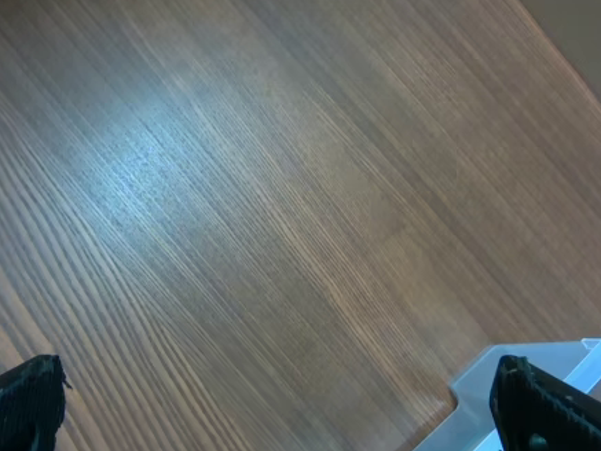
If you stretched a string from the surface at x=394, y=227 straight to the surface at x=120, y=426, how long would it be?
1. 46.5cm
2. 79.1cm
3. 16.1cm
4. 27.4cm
4

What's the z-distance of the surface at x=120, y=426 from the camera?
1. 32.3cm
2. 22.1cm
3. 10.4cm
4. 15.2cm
1

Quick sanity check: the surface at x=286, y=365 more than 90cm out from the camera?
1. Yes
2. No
2

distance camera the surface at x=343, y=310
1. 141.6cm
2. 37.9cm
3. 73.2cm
2

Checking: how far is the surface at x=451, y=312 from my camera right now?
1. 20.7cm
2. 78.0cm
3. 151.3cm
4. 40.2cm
4

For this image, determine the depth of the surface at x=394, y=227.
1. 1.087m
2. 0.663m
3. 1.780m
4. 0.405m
4

